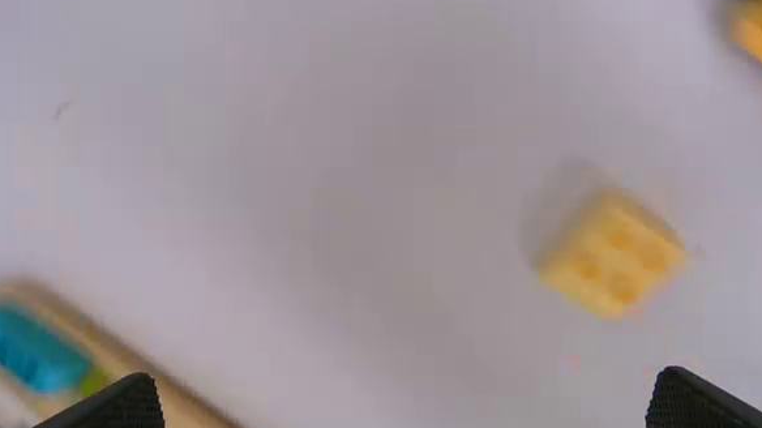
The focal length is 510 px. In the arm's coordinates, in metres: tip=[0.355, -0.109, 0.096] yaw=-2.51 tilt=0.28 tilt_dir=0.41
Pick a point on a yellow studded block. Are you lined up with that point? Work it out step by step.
Yellow studded block: pixel (617, 253)
Going straight down, the gripper lands at: (487, 184)
Offset right in the picture: about 0.050 m
Offset up in the picture: about -0.016 m
Picture right, in the arm's axes = (cos(yaw), sin(yaw)) = (cos(-2.51), sin(-2.51)) = (-0.807, -0.590)
Picture up, in the arm's axes = (-sin(yaw), cos(yaw)) = (0.590, -0.807)
Move = offset right * picture right + offset up * picture up = 0.050 * (-0.807, -0.590) + (-0.016) * (0.590, -0.807) = (-0.050, -0.017) m
New position = tip + move = (0.355, -0.109) + (-0.050, -0.017) = (0.305, -0.126) m
Length of the move = sqrt((-0.050)^2 + (-0.017)^2) = 0.053 m
Lined up (within 0.02 m)? 0.053 >= 0.02, so no
